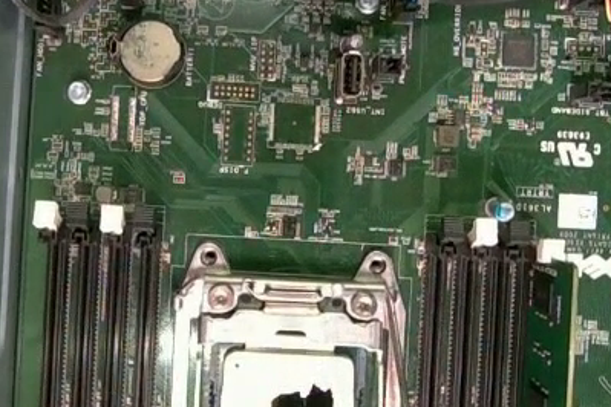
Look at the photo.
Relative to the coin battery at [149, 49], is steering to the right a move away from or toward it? away from
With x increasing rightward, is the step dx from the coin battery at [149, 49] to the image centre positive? yes
